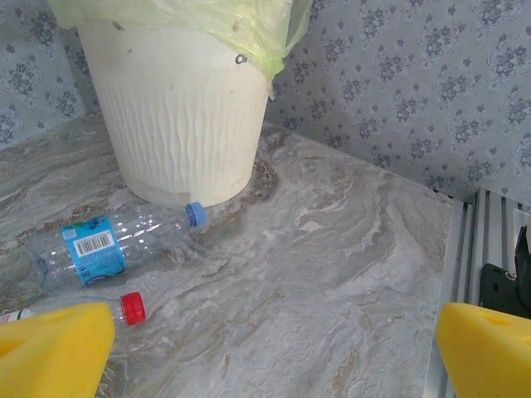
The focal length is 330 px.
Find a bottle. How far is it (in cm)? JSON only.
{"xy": [75, 256], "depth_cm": 33.9}
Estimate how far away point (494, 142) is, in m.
0.591
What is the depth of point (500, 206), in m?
0.611
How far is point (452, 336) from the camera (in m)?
0.085
